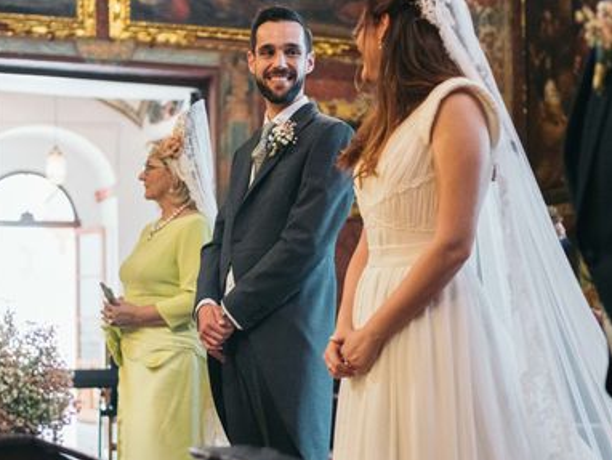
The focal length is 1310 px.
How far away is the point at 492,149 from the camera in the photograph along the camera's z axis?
351cm

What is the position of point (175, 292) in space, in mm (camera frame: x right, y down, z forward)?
(-563, 269, 5638)

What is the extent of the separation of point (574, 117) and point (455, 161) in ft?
3.56

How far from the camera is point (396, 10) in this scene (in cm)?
354

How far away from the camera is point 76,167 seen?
2201cm

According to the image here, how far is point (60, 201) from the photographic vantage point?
2237 cm

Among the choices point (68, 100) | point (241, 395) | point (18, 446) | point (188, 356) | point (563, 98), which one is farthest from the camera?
point (68, 100)

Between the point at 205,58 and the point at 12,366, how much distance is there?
377 inches

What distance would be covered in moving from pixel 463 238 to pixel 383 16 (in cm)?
68

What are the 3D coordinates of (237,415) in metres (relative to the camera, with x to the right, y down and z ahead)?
(-0.24, 0.65, 4.56)

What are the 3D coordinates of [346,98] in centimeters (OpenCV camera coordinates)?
(41, -133, 1322)

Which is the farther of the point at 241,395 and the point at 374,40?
the point at 241,395

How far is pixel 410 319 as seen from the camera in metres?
3.36

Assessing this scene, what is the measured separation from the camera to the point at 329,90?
1317 centimetres

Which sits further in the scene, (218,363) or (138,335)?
(138,335)

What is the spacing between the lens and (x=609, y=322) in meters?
2.11

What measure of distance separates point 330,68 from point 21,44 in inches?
122

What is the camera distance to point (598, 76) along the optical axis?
7.03ft

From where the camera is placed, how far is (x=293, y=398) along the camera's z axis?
443 cm

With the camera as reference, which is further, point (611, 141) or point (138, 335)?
point (138, 335)

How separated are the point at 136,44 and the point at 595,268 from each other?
1082 cm

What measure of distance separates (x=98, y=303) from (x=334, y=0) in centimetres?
990

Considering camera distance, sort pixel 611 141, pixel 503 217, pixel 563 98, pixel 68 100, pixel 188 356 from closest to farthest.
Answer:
pixel 611 141 → pixel 503 217 → pixel 188 356 → pixel 563 98 → pixel 68 100
